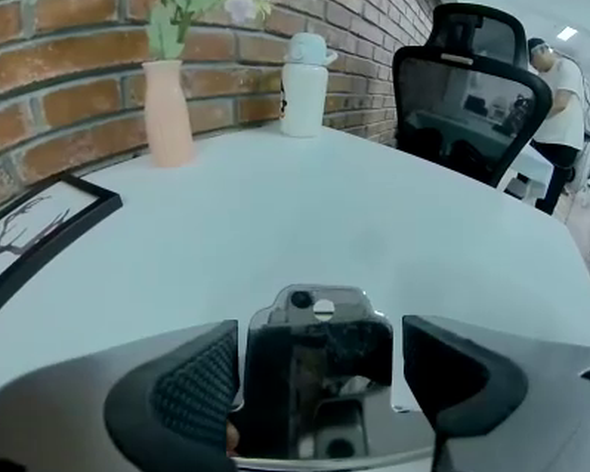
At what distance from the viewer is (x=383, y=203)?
0.227m

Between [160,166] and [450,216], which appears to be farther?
[160,166]

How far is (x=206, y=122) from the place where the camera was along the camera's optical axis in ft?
1.132

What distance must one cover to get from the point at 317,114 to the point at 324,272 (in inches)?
13.01

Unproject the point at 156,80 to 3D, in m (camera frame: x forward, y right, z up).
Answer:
(0.200, -0.163, 0.169)

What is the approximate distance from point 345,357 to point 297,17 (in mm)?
558

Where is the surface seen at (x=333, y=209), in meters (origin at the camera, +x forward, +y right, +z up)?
(0.213, 0.037, 0.026)

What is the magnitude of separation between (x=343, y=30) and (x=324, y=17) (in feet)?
0.303

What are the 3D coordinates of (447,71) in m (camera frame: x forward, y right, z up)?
(0.438, 0.418, 0.456)

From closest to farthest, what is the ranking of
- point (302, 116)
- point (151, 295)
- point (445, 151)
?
point (151, 295)
point (302, 116)
point (445, 151)

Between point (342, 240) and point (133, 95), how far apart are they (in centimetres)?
33.2

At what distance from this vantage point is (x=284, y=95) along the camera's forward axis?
0.346m

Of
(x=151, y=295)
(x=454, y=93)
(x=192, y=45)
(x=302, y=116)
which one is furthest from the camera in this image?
(x=454, y=93)

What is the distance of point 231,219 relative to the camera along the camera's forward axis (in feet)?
0.634

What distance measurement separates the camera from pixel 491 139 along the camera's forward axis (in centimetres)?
46.4

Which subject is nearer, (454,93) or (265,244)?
(265,244)

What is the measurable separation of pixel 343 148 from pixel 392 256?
25.6cm

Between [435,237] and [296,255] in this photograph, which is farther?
[435,237]

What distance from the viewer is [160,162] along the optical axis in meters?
0.259

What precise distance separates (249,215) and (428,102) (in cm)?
71.7

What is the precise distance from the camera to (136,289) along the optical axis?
0.436 ft

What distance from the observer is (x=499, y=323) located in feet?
0.382

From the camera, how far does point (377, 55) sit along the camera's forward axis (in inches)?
23.67
